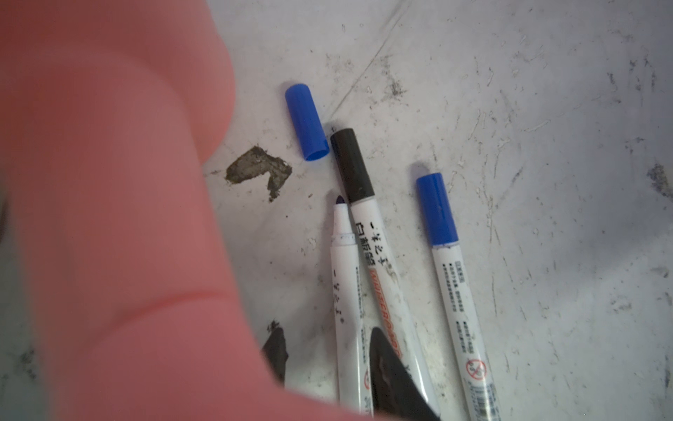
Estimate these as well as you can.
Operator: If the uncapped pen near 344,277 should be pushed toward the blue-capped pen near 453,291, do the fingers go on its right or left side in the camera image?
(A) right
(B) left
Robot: B
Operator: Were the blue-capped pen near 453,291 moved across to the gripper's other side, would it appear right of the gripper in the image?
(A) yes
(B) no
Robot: B
